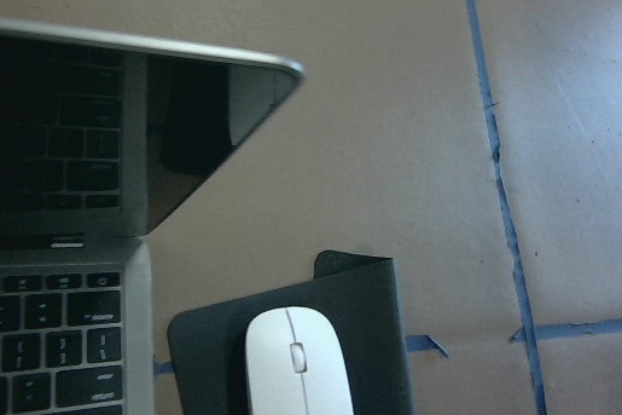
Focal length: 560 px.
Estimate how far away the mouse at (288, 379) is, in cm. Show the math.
True size ≈ 5.7 cm
Edge pixels: (246, 384), (345, 374)
Size in the image = sqrt((345 - 246)^2 + (384 - 374)^2) = 100 px
Depth = focal length * true size / size in the image = 560 * 5.7 / 100 = 31.9 cm
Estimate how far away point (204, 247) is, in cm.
32.8
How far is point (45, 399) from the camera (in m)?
0.27
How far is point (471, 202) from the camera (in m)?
0.42
